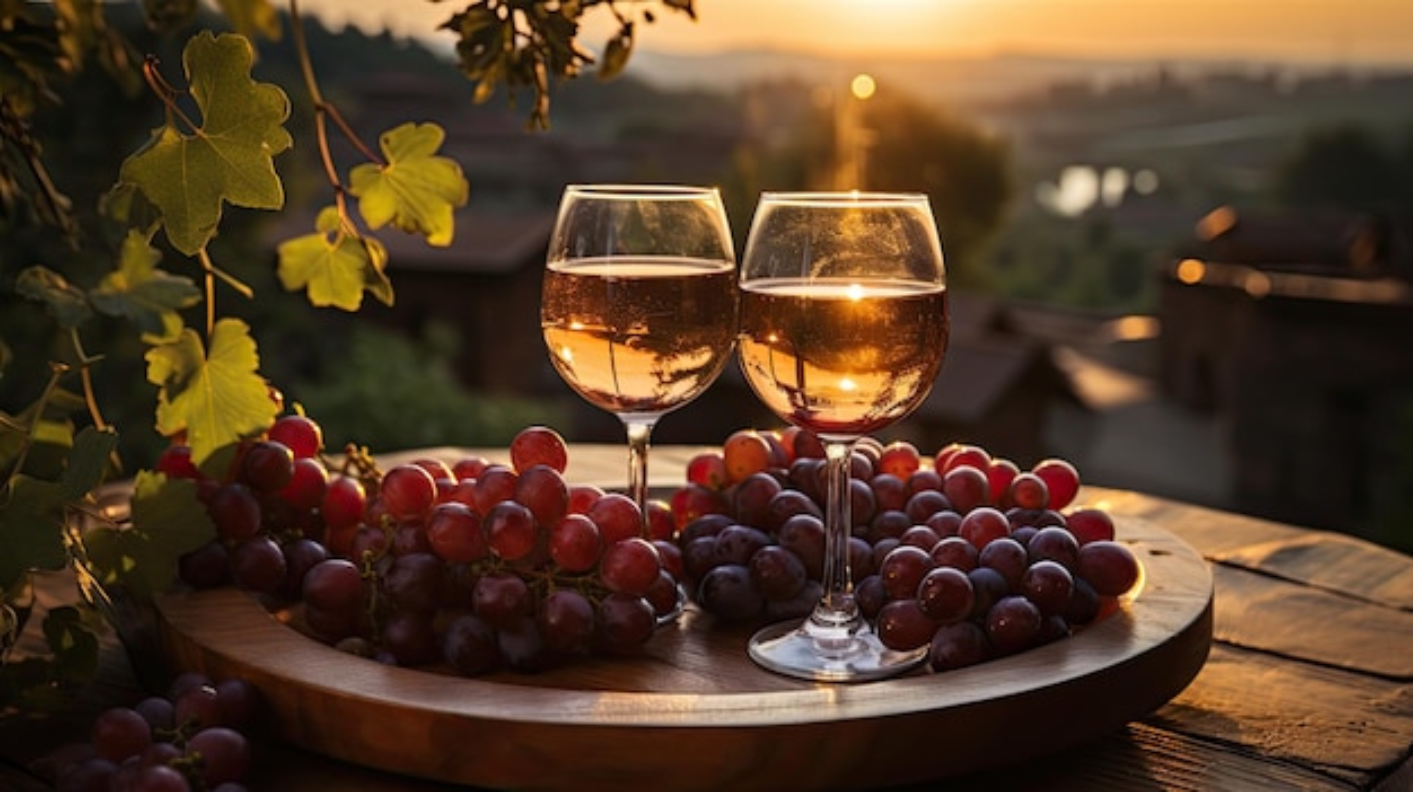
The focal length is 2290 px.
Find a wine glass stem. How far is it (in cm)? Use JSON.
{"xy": [838, 547], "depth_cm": 96.2}
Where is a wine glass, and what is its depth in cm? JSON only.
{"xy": [838, 373], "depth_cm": 92.5}
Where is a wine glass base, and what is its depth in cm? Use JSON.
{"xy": [829, 657], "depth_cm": 94.5}
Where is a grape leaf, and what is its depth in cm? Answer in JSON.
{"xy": [215, 145], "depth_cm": 88.3}
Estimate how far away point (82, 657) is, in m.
0.918
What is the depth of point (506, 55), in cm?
100.8
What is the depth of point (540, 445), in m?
1.032
